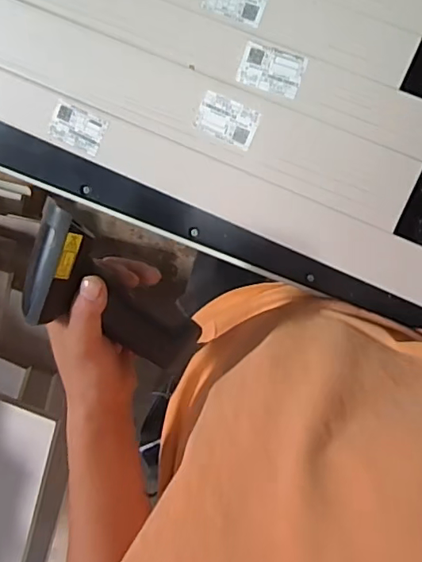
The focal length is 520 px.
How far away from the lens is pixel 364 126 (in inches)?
18.24

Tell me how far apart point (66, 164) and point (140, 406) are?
1.113 feet

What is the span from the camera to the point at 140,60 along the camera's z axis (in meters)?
0.48

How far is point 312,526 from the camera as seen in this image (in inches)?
10.94

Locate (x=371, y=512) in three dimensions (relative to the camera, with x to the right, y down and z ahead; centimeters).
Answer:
(7.7, 10.9, 26.8)

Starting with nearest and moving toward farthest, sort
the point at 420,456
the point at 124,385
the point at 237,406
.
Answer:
the point at 420,456 < the point at 237,406 < the point at 124,385

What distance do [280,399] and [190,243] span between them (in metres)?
0.21

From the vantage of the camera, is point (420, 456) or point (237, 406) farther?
point (237, 406)

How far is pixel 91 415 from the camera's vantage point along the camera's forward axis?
1.448ft

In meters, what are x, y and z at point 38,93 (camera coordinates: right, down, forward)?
(-0.175, -0.190, 0.511)

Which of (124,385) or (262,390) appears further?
(124,385)

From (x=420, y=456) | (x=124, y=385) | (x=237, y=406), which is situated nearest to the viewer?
(x=420, y=456)

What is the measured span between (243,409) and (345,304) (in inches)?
7.08

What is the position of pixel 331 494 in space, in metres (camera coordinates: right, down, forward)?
(0.063, 0.109, 0.290)

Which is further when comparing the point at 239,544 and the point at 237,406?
the point at 237,406

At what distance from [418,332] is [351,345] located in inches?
3.70

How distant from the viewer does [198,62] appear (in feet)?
1.56

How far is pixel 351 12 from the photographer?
438mm

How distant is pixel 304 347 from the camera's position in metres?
0.45

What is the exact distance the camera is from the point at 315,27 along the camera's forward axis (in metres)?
0.45

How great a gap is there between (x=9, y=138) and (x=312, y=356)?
1.319 feet

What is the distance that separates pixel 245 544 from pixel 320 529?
0.04m

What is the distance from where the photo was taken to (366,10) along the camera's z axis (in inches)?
17.15
